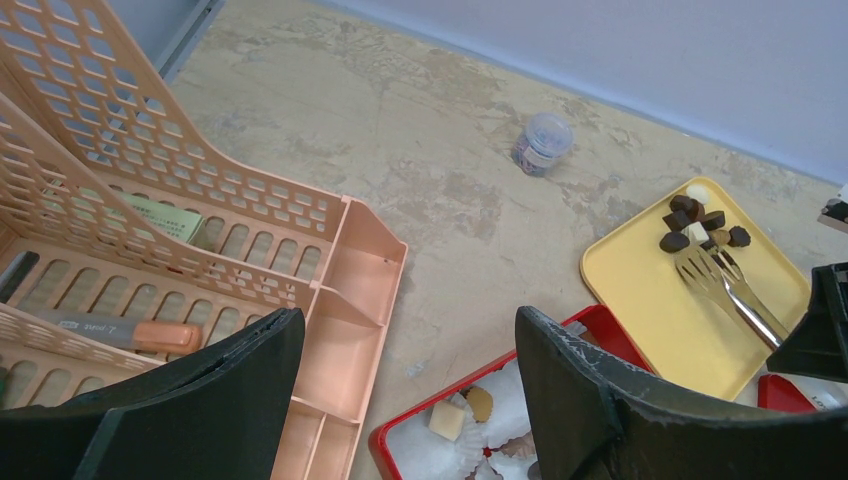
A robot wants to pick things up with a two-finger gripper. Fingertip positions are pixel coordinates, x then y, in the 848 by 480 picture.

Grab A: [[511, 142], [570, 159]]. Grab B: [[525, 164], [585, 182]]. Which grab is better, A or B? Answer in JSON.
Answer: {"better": "A", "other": "slips"}

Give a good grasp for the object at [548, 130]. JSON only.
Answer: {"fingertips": [[514, 127], [567, 164]]}

